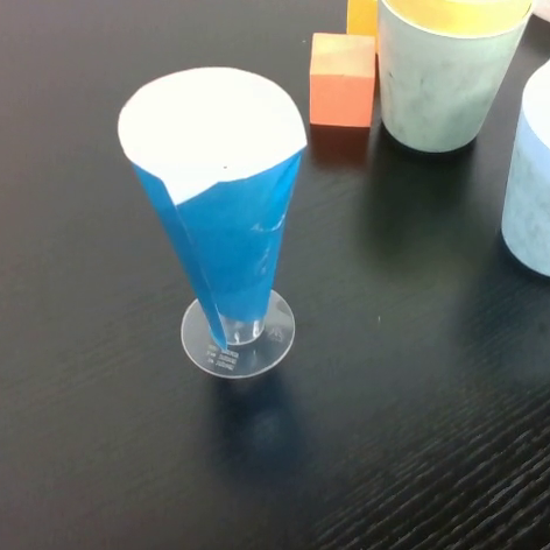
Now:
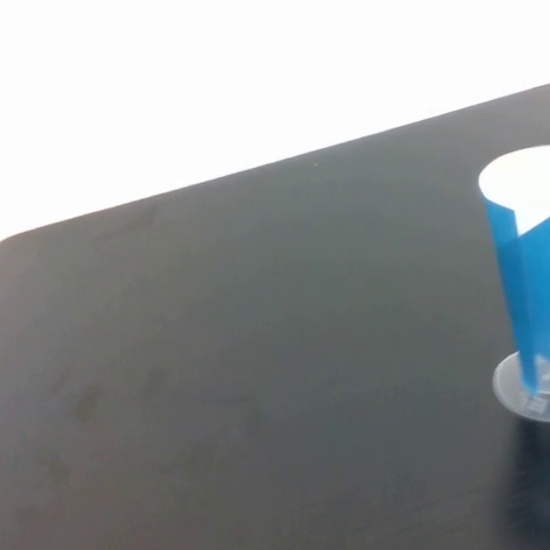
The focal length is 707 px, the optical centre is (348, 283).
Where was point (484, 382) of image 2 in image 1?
[168, 334]
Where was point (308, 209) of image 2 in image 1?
out of view
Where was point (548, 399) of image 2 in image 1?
[240, 351]
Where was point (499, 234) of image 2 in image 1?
[152, 198]
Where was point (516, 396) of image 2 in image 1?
[205, 350]
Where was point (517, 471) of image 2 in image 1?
[203, 449]
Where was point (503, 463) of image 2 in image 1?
[188, 440]
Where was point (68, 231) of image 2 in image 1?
out of view
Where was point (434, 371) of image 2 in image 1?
[108, 323]
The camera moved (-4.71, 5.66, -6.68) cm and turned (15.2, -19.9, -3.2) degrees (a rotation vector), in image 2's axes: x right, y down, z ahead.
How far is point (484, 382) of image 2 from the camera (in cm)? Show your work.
Match in image 1: (168, 334)
Lens distortion: small
Corrected for the turn = (168, 334) rotated by (-15.2, 19.9, 3.2) degrees = (408, 525)
Shift in y = 525 − 382 = 143 px
Pixels from centre = 525 − 283 = 242 px
Depth = (focal length × move down − pixels from centre × move ahead) ÷ shift = (707 × 5.66 − 242 × (-6.68)) ÷ 143 = (4001.62 − (-1616.56)) ÷ 143 = 5618.18 ÷ 143 = 39.3 cm
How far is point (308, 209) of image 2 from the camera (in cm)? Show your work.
Match in image 1: out of view, so can't triangulate
Depth by eye ≈ 58.0 cm
